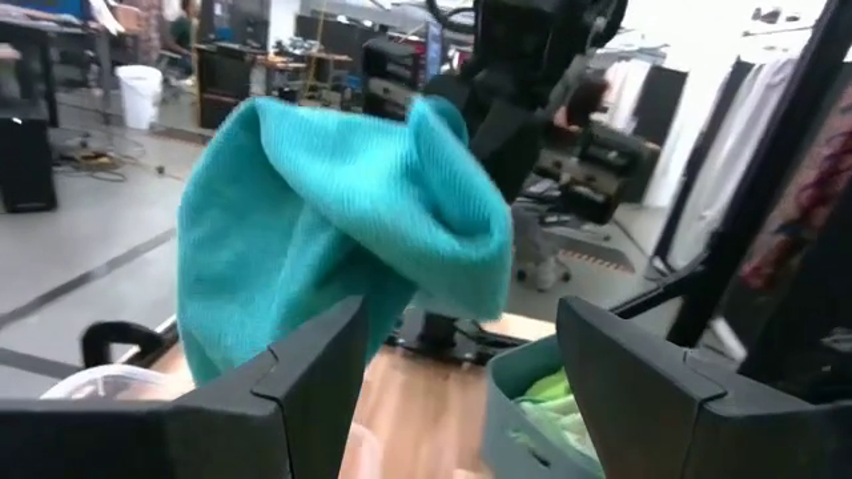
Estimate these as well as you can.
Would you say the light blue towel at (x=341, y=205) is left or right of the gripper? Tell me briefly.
Left for the light blue towel.
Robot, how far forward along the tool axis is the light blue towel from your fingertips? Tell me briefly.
About 4.1 cm.
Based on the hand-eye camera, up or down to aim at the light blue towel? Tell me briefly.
Up from the camera's view.
